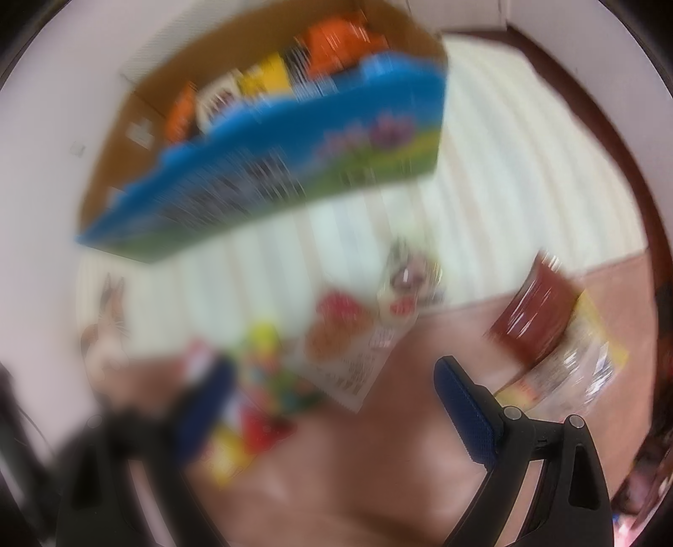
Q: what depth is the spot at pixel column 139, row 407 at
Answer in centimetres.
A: roughly 30.7 cm
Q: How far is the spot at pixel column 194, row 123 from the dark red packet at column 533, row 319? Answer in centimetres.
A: roughly 44.7 cm
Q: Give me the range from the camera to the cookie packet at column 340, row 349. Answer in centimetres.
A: roughly 22.9 cm
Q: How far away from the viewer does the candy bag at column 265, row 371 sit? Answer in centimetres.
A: roughly 24.3 cm
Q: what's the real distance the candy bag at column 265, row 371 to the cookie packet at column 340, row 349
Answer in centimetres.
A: roughly 8.1 cm
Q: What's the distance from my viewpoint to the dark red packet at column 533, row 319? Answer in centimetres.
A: roughly 18.1 cm
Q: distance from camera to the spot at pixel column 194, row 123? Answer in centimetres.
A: roughly 26.0 cm
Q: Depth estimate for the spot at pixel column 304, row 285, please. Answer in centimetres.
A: roughly 23.9 cm
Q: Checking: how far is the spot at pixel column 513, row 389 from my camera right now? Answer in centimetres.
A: roughly 18.2 cm
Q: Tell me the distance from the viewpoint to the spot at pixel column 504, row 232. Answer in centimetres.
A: roughly 19.5 cm
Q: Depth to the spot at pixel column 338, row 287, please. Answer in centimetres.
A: roughly 23.1 cm
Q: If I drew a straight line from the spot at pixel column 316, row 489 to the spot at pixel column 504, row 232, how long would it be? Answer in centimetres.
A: roughly 33.4 cm
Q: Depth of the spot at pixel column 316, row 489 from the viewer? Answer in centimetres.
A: roughly 23.0 cm
